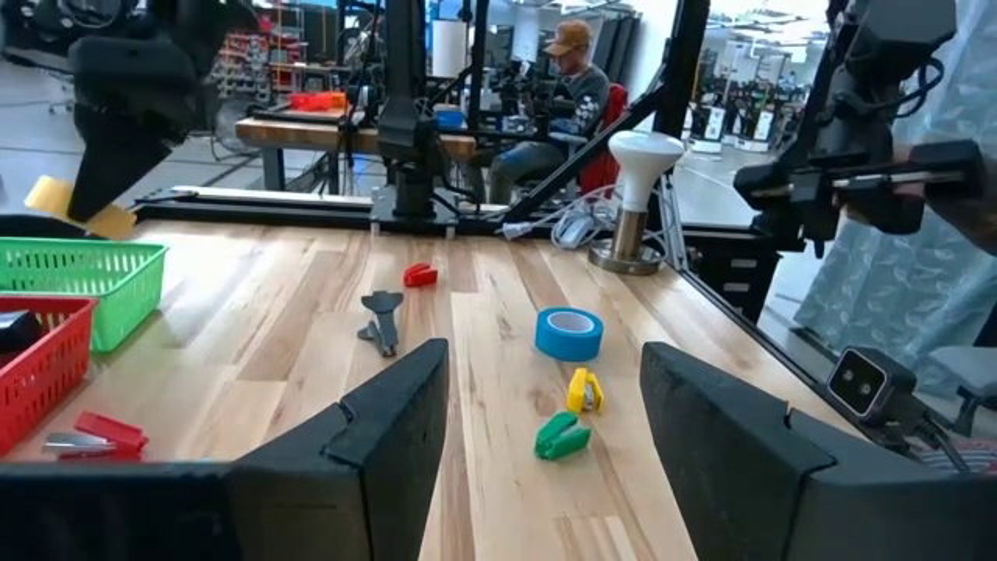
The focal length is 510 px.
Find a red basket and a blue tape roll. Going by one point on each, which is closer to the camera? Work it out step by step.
Red basket: at (42, 373), depth ≈ 31.7 cm
Blue tape roll: at (569, 326), depth ≈ 47.6 cm
Depths: 31.7 < 47.6
Closer to the camera: red basket
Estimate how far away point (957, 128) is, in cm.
207.3
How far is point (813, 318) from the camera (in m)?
3.164
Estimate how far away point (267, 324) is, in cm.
46.2
